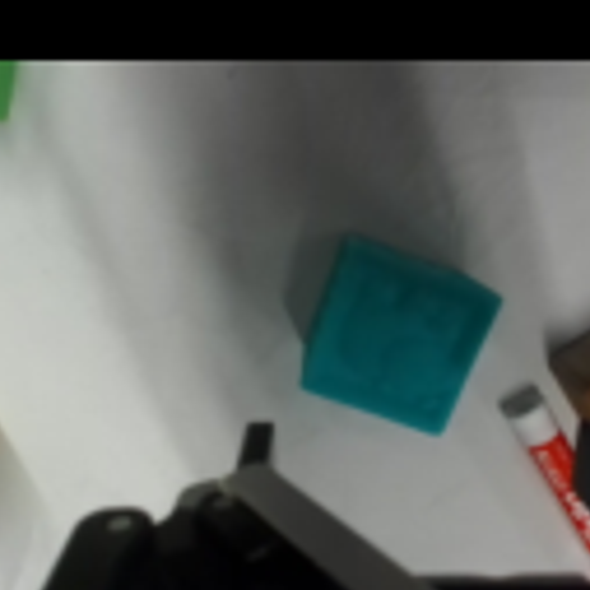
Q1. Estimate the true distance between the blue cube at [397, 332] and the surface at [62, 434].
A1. 16.8 cm

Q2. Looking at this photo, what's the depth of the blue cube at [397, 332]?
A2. Its depth is about 19.7 cm.

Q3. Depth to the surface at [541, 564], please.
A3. About 26.6 cm.

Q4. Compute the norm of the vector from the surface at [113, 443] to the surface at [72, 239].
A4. Somewhere around 9.5 cm.

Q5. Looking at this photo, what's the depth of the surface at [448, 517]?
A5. Depth: 26.3 cm.

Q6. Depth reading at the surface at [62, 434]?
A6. 26.2 cm, roughly.

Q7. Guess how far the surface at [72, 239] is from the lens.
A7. I'd say 24.6 cm.

